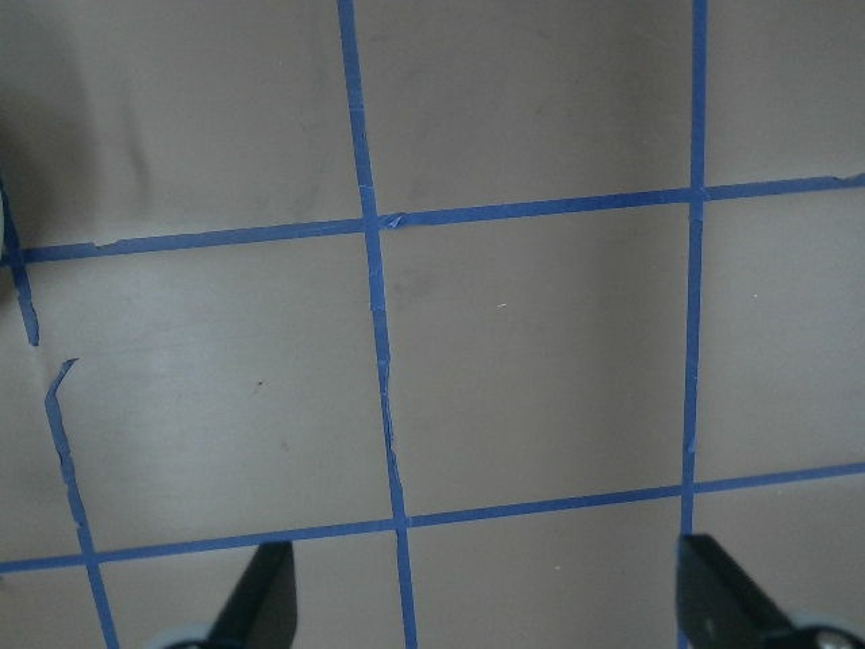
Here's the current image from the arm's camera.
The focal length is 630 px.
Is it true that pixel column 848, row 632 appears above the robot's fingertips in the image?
no
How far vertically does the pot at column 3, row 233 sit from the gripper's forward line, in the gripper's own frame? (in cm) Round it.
9 cm up
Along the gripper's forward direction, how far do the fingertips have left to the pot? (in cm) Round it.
27 cm
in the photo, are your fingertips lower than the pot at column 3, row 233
yes
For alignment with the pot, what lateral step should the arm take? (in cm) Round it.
31 cm to the left
